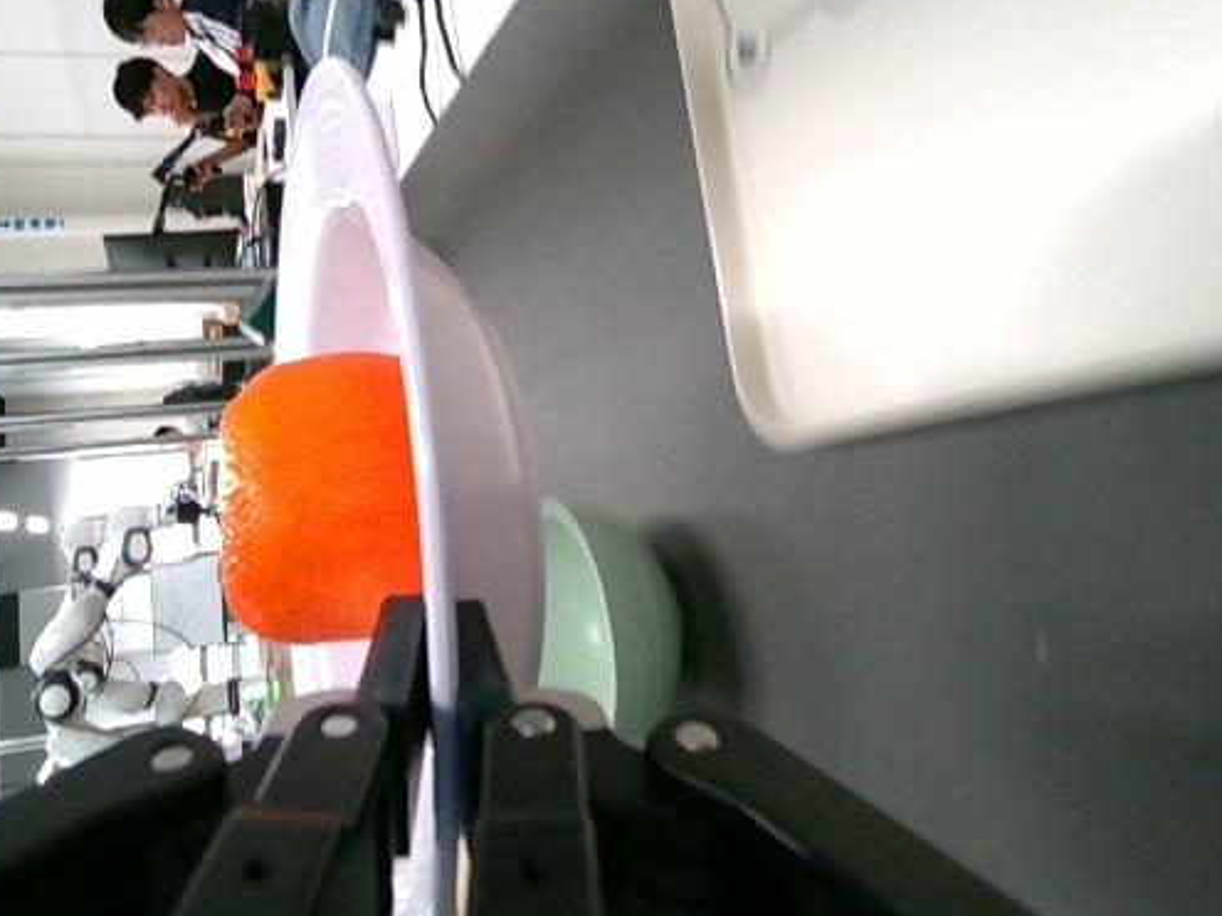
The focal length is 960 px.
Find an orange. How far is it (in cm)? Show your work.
Position in the image: (317, 504)
Edges: (306, 358), (326, 641)
Span in pixels = √((326 - 306)² + (641 - 358)²) = 284 px
True span ≈ 6.2 cm
Distance from the camera = focal length · true span / span in pixels = 960 · 6.2 / 284 = 21.0 cm
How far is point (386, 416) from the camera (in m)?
0.20
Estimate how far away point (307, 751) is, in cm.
11.3
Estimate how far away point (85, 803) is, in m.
0.10
